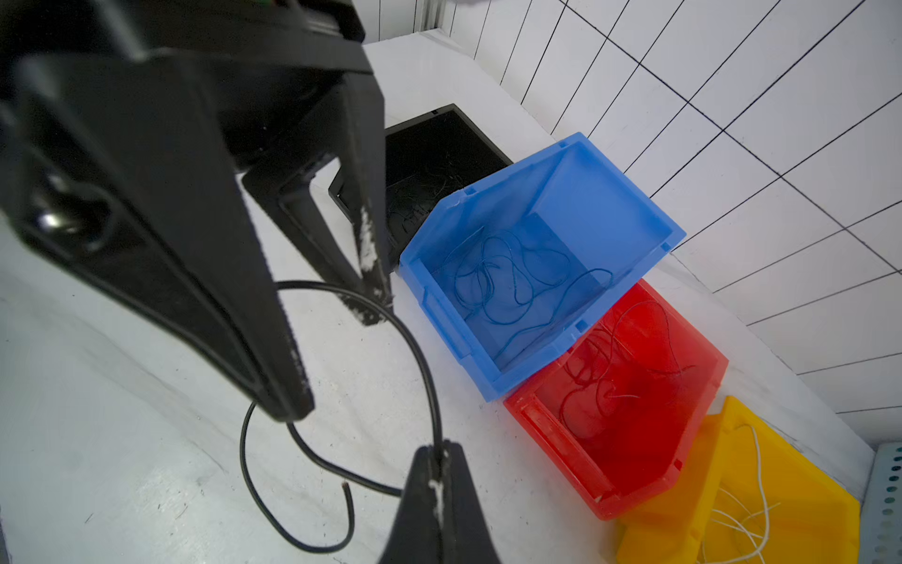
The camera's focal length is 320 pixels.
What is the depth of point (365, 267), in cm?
10.8
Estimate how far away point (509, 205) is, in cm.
36.7
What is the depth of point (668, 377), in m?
0.341
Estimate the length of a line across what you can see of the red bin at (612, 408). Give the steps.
Real size ≈ 18.4 cm
Edge pixels: (559, 469), (706, 339)
Size in pixels = √((706 - 559)² + (469 - 339)²) = 196 px
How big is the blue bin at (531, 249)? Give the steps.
Real size ≈ 24.9 cm
Edge pixels: (440, 335), (616, 168)
Size in pixels = √((616 - 440)² + (335 - 168)²) = 243 px
